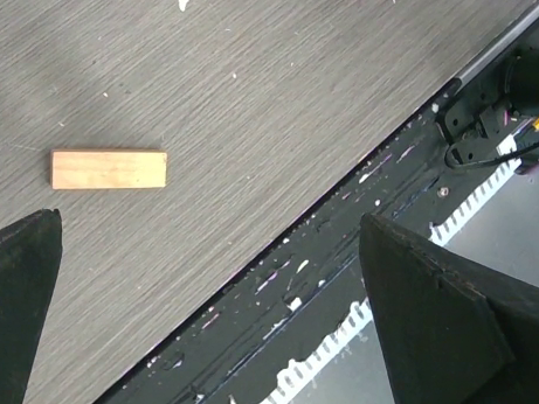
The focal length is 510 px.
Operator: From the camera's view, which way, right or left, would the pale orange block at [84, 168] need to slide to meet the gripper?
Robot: Right.
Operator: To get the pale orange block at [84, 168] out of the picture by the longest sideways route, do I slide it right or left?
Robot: Right.
